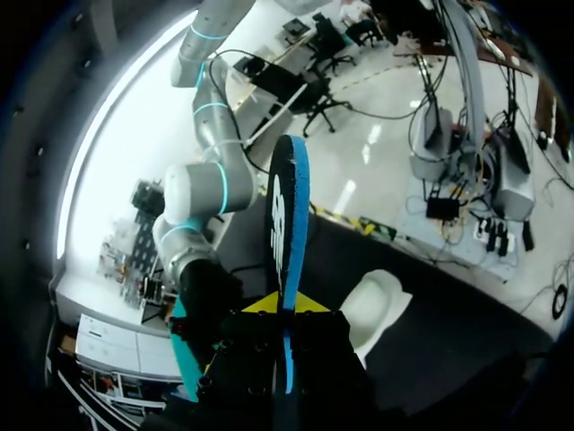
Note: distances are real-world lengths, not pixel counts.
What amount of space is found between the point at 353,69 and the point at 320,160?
183.6 centimetres

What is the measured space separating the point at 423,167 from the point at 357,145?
2.765ft

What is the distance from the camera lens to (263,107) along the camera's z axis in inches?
113.66

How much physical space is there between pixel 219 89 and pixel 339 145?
4.990 ft

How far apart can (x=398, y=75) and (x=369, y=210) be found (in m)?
1.794

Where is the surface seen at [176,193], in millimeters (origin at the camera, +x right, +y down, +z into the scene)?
(-173, -42, 257)

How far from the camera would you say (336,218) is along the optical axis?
4.539 feet

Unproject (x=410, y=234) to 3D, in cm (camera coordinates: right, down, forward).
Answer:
(67.7, 7.9, 88.9)

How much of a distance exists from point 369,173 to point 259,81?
4.108 ft

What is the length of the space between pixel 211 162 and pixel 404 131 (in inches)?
60.89

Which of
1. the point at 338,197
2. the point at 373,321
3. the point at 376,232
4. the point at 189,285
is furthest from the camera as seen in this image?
the point at 338,197

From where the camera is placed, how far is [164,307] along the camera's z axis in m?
2.547

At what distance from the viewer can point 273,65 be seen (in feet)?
3.970

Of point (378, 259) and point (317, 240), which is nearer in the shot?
point (378, 259)

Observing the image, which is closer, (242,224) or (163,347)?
(242,224)

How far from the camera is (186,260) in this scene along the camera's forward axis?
24.5 centimetres

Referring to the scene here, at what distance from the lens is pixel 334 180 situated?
155.2 centimetres

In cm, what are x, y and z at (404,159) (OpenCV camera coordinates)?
(85.3, -44.8, 115.1)

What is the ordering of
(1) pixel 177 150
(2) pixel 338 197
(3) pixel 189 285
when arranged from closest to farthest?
1. (3) pixel 189 285
2. (2) pixel 338 197
3. (1) pixel 177 150

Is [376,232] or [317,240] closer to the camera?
[317,240]

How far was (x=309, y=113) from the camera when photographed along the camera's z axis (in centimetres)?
210.1

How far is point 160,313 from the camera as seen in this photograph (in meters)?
2.588

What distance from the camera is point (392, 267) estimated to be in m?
0.323
